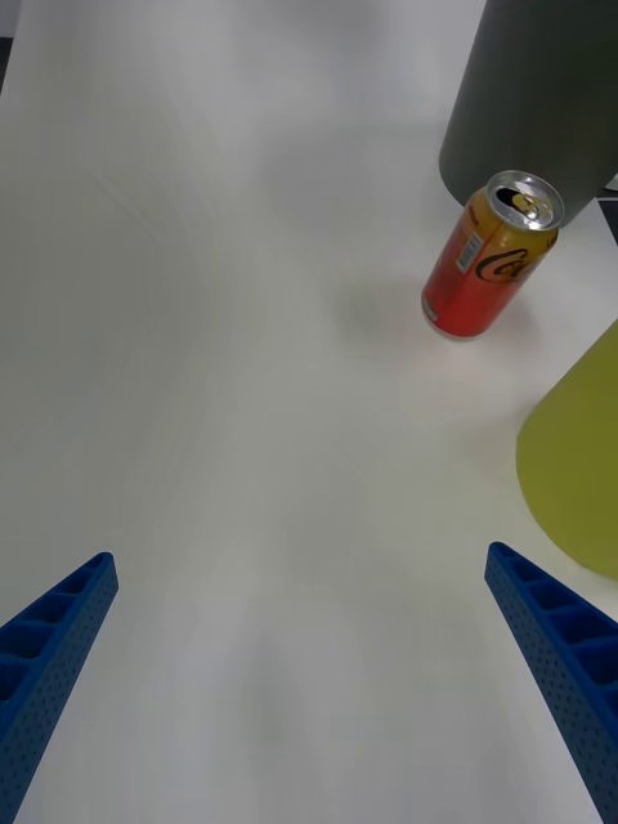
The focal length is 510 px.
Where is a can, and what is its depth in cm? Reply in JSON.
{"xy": [509, 227], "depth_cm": 31.9}
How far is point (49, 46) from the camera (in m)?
0.52
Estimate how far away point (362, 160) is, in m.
0.51
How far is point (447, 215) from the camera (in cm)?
49.4
